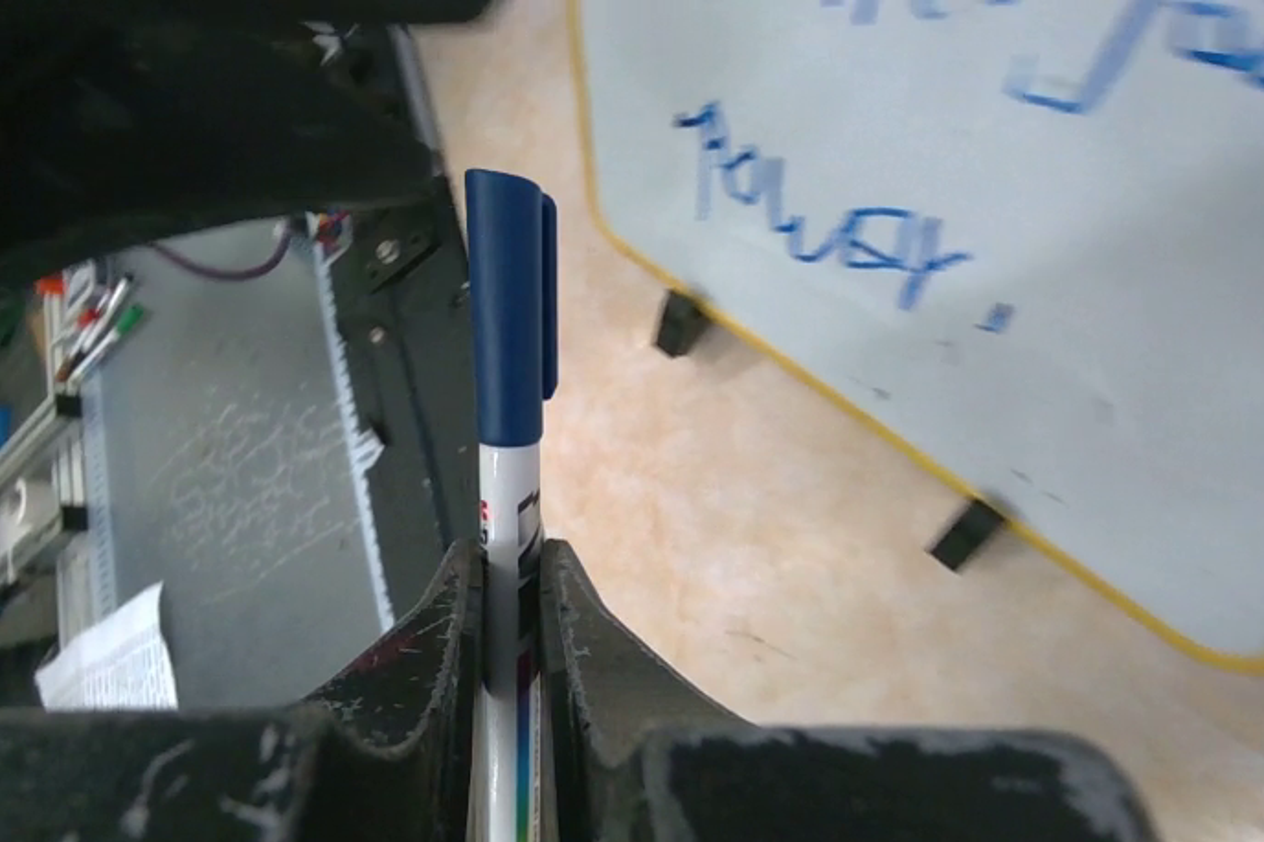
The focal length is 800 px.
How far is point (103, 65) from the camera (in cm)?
16.5
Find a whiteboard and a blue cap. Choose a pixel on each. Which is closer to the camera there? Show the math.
Whiteboard: pixel (976, 192), depth ~ 20.5 cm
Blue cap: pixel (509, 212), depth ~ 11.7 cm
Comparison: 11.7 < 20.5
Closer to the camera: blue cap
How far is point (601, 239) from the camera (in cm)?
41.5
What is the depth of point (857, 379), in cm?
28.7
